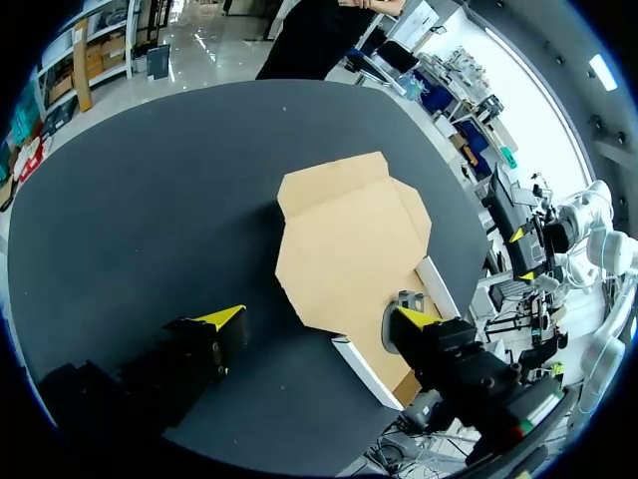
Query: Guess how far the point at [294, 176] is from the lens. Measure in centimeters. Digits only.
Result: 19.8
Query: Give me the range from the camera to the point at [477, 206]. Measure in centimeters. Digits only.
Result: 124.8
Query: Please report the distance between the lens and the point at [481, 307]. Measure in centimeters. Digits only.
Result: 136.4
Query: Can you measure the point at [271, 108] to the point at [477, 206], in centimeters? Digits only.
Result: 155.2
